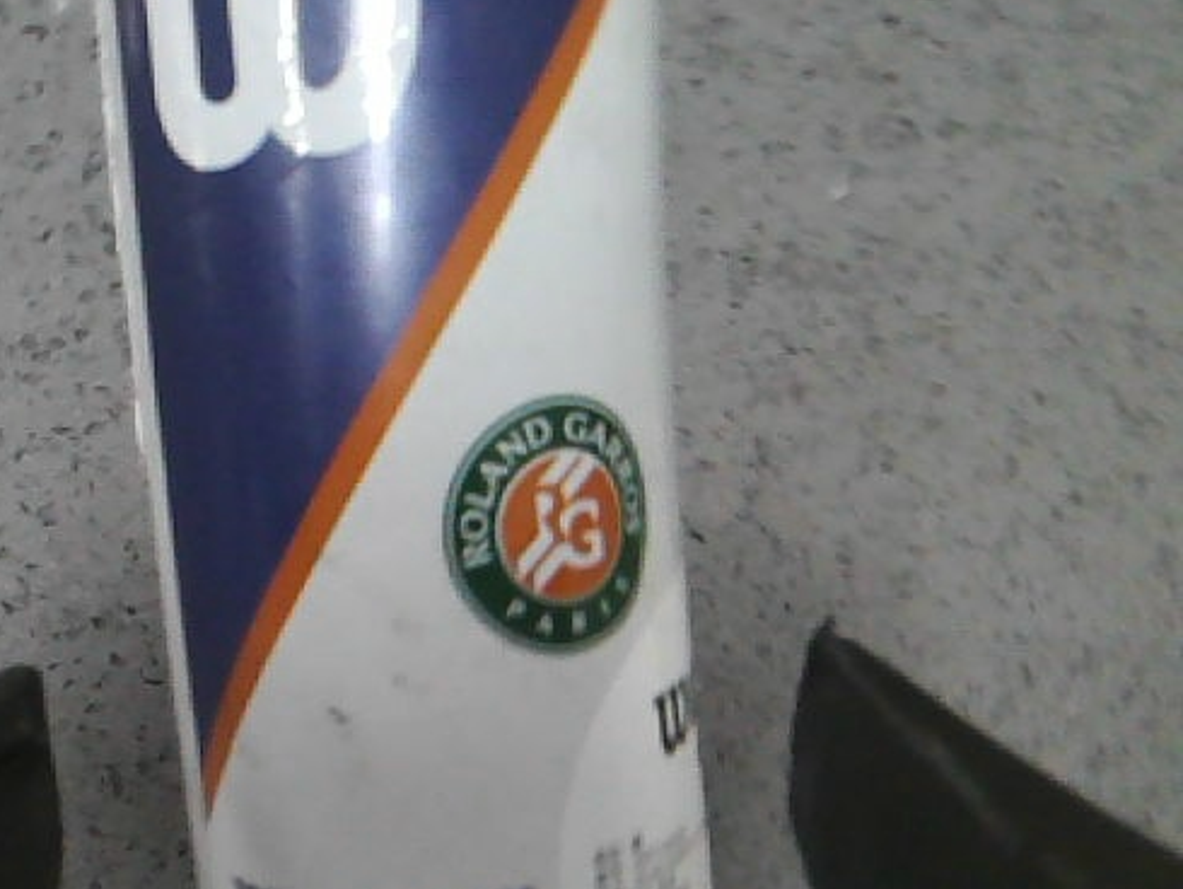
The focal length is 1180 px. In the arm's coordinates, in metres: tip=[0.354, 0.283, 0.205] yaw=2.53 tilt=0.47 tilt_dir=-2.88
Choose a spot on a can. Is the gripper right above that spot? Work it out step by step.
Can: at (471, 759)
Where the gripper would land: (426, 740)
Offset right in the image ~ -0.004 m
Offset up in the image ~ 0.006 m
Image right, in the arm's axes = (cos(yaw), sin(yaw)) = (cos(2.53), sin(2.53)) = (-0.819, 0.574)
Image up, in the arm's axes = (-sin(yaw), cos(yaw)) = (-0.574, -0.819)
Move = offset right * image right + offset up * image up = -0.004 * (-0.819, 0.574) + 0.006 * (-0.574, -0.819) = (0.000, -0.007) m
Goal = tip + move = (0.354, 0.283) + (0.000, -0.007) = (0.354, 0.276) m
Length of the move = sqrt(0.000**2 + (-0.007)**2) = 0.007 m
Lined up (within 0.02 m)? 0.007 < 0.02, so yes
